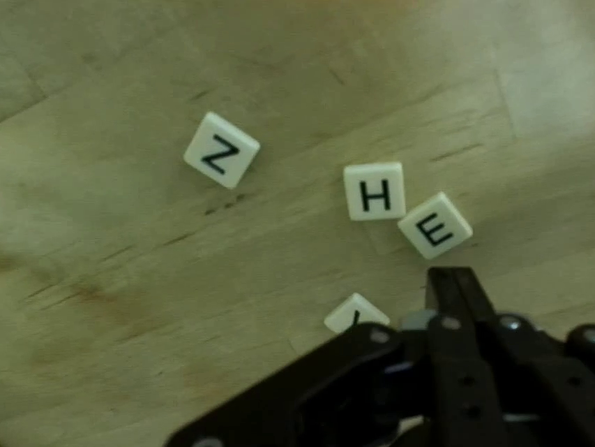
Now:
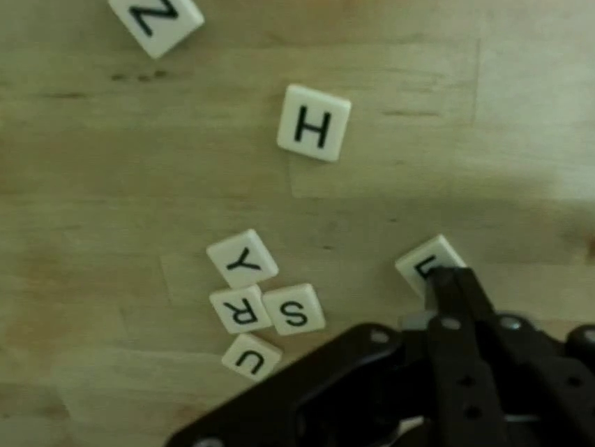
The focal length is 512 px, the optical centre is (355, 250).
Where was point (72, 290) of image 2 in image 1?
[229, 386]
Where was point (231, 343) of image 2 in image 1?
hidden
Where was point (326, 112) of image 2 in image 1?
[382, 179]
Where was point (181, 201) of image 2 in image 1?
[289, 289]
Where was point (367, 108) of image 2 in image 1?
[416, 161]
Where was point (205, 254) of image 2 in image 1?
[324, 325]
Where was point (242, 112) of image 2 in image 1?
[314, 203]
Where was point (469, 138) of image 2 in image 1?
[517, 153]
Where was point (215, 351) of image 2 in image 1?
hidden
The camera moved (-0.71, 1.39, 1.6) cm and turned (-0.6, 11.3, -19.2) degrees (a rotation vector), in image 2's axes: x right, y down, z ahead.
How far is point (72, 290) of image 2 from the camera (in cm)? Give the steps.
Same point in image 1: (229, 386)
Lens distortion: small
Corrected for the turn = (229, 386) rotated by (0.6, -11.3, 19.2) degrees = (76, 321)
Parallax in y = 321 − 290 = 31 px
Pixels from centre = 321 − 250 = 71 px
Depth = (focal length × move down − pixels from centre × move ahead) / parallax = (512 × 1.39 − 71 × 1.6) / 31 = (711.68 − 113.6) / 31 = 598.08 / 31 = 19.3 cm
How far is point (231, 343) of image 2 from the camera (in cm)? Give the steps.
Same point in image 1: hidden, so can't triangulate
Depth ≈ 20.2 cm
